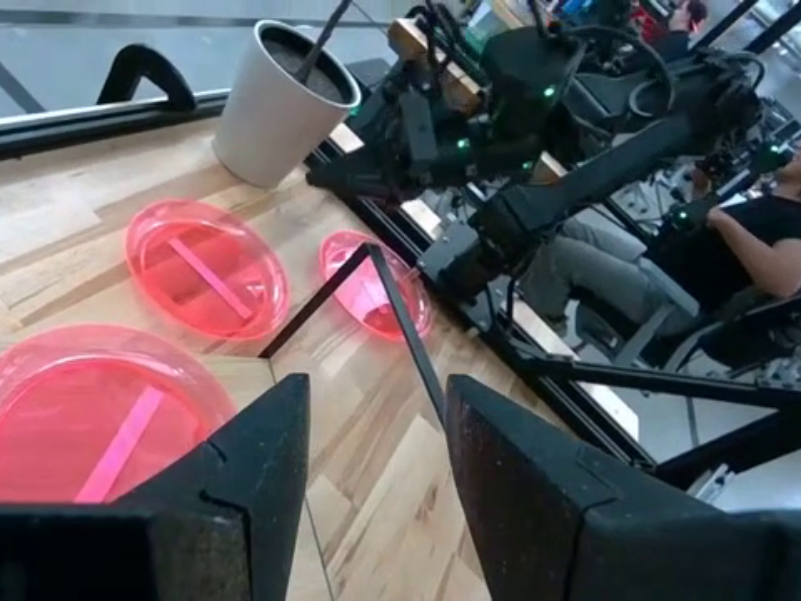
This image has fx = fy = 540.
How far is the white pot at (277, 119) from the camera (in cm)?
55.0
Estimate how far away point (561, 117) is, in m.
0.475
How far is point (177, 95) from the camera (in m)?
0.595
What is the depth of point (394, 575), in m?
0.422
